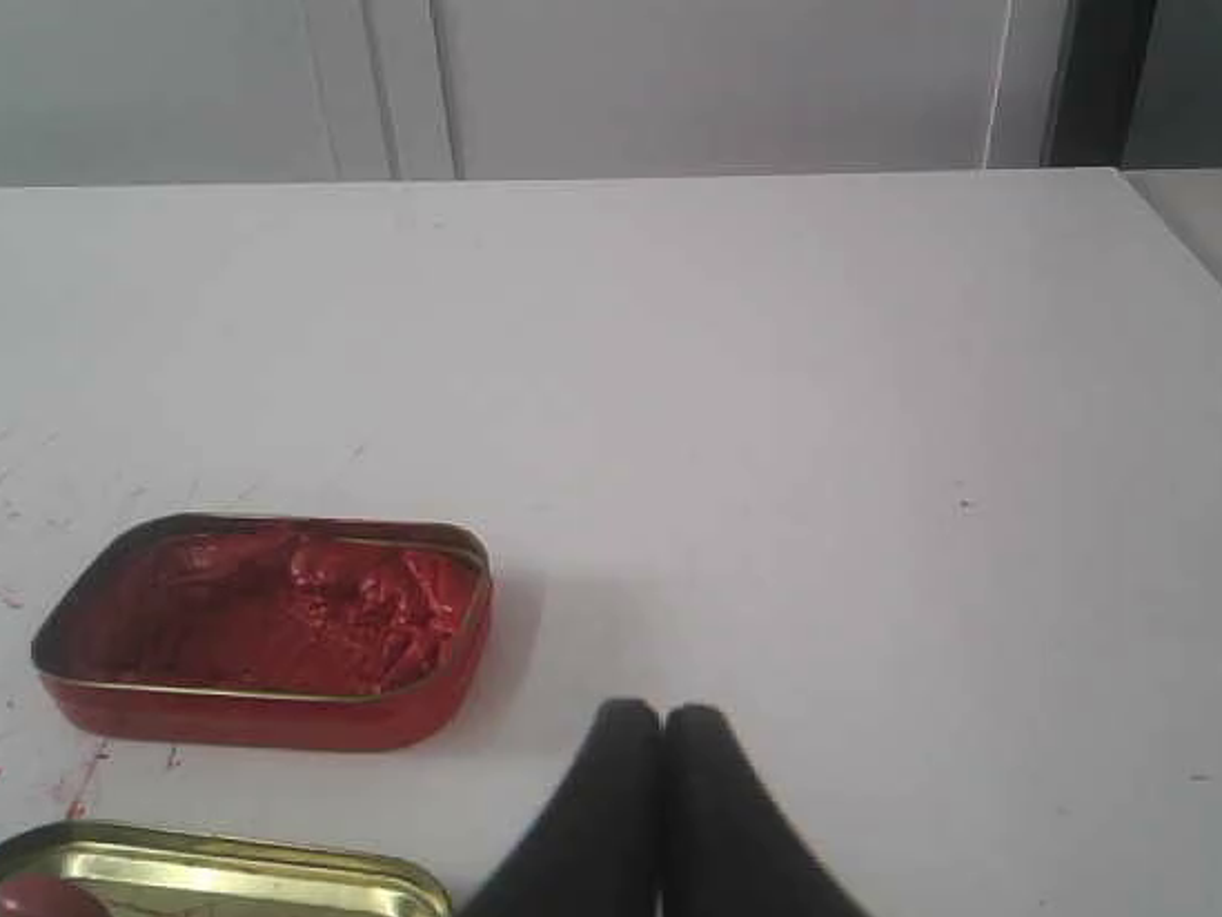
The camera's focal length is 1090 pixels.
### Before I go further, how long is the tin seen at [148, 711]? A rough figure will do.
13 cm

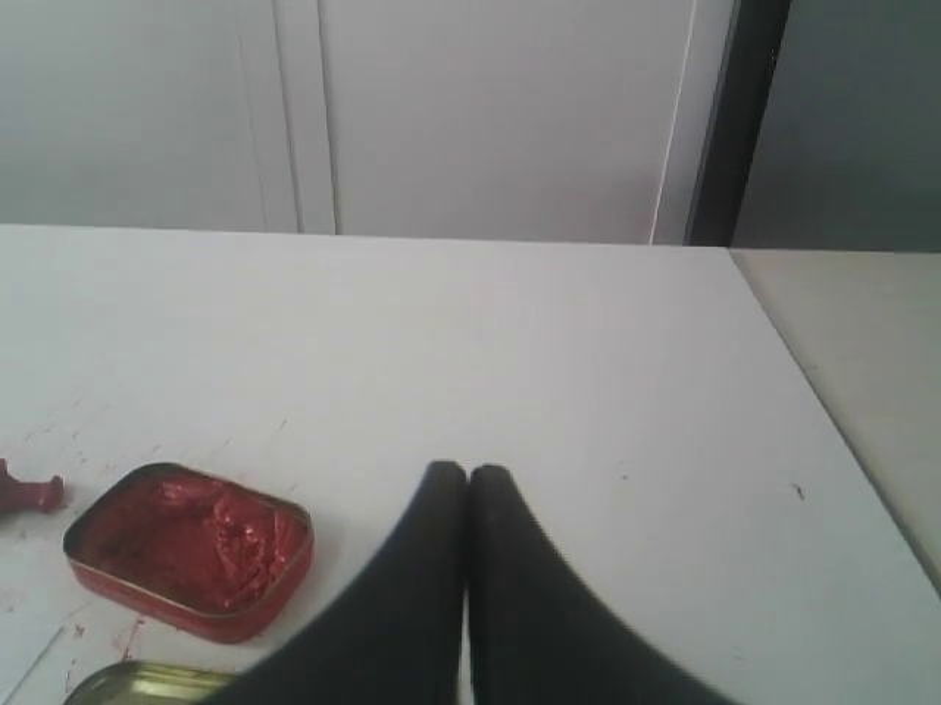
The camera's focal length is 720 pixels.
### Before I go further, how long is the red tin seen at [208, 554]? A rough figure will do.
13 cm

